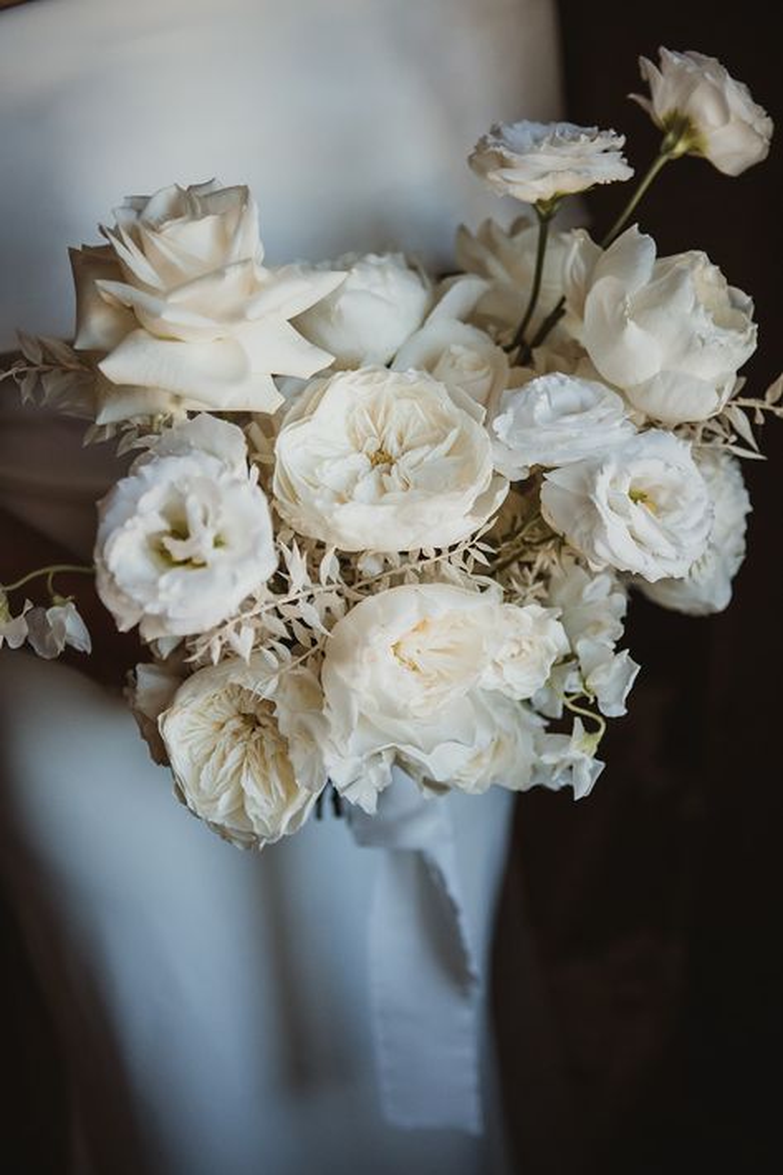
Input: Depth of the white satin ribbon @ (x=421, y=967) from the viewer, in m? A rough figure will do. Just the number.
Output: 0.80
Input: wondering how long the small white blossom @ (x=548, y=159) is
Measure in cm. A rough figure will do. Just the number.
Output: 5
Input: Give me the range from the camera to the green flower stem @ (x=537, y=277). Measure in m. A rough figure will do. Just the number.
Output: 0.65
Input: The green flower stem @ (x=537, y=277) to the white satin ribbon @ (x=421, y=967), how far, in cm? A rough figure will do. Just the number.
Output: 33
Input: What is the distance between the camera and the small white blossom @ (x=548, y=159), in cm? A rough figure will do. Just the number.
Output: 59
